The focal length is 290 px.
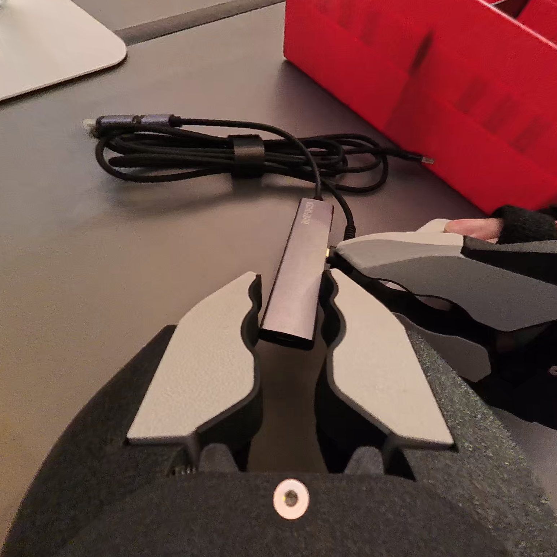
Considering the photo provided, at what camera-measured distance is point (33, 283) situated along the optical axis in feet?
0.524

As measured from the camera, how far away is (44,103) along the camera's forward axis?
8.83 inches

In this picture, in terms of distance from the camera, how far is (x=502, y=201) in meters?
0.222

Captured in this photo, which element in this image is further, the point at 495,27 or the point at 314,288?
the point at 495,27

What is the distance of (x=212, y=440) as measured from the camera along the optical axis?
0.209ft

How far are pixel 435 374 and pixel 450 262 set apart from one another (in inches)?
2.20

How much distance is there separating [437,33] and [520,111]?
7.4cm

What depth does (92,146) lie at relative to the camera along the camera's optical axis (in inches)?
8.33

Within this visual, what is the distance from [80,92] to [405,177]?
0.261 m

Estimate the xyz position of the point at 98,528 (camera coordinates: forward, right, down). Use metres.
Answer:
(0.045, -0.028, 0.039)

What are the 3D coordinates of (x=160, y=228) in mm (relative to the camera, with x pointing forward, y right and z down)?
(187, -72, -29)

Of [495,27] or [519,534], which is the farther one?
[495,27]

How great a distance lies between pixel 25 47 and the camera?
0.244 metres

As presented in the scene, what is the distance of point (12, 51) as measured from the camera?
239mm

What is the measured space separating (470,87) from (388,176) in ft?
0.244

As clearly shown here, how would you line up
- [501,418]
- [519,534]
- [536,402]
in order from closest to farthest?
[519,534]
[536,402]
[501,418]

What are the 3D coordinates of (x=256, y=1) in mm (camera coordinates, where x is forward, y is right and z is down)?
(356, -23, -314)

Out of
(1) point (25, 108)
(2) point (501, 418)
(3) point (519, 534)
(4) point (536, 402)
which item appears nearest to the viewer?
(3) point (519, 534)

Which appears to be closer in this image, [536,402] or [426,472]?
[426,472]

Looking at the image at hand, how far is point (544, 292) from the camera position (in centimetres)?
10.1

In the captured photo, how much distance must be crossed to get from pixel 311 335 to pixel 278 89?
25.4cm

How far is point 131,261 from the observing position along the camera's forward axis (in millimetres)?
173

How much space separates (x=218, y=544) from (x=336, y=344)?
0.055 meters
